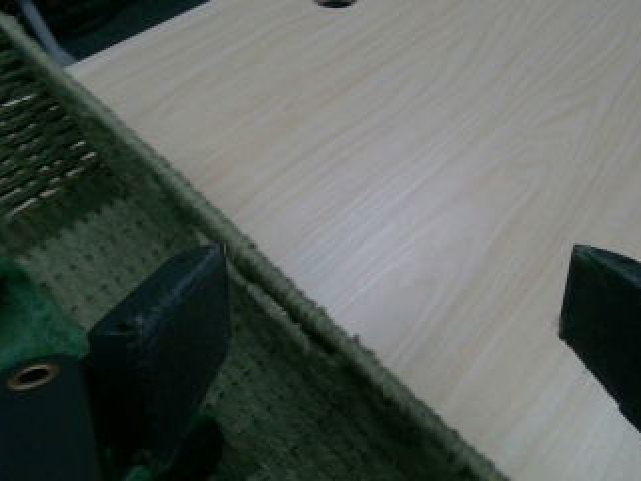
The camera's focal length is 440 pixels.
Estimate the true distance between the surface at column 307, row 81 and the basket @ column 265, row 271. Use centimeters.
~28.1 cm
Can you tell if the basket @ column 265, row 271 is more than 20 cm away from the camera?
No
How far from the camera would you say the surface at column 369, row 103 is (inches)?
~14.4 in
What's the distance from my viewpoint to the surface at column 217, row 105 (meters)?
~0.370 m
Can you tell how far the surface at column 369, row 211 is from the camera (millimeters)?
~302 mm
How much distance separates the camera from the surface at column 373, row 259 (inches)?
~11.0 in
